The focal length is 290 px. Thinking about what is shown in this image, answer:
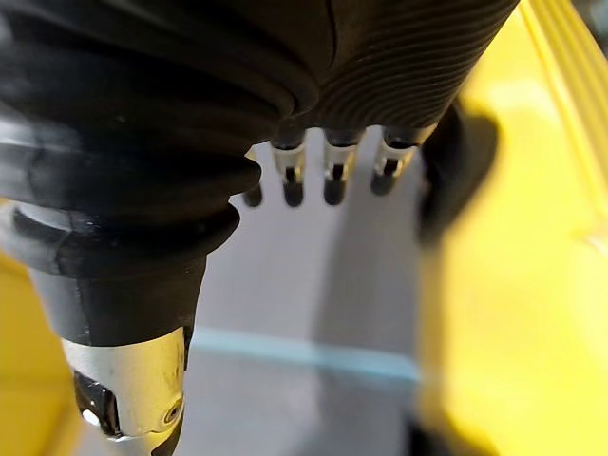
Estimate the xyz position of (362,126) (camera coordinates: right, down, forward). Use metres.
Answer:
(0.025, -0.044, 0.112)

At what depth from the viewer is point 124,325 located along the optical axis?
2.94 inches

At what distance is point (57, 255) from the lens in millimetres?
59

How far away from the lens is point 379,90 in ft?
0.298

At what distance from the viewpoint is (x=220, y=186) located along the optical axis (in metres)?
0.066

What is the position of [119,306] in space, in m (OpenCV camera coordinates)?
(-0.044, 0.017, 0.071)

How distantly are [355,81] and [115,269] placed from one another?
3.22 inches

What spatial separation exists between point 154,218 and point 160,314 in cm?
3.2

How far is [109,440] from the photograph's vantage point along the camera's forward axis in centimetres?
7.7

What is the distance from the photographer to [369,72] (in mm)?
82

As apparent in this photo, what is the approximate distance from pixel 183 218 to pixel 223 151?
18 mm

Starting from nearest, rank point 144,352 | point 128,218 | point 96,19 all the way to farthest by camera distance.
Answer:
point 96,19 → point 128,218 → point 144,352

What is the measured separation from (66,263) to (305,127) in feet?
0.272

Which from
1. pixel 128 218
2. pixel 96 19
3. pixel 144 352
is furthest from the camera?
pixel 144 352

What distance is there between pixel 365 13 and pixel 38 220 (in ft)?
0.272

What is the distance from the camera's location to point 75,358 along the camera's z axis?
76 millimetres

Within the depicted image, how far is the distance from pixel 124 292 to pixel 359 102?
9.0cm

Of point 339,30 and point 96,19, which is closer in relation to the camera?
point 96,19

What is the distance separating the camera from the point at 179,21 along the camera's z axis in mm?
41

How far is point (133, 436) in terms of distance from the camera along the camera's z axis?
0.080 m

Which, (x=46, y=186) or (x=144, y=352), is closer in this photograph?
(x=46, y=186)

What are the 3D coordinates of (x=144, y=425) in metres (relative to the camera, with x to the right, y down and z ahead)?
(-0.043, 0.053, 0.081)
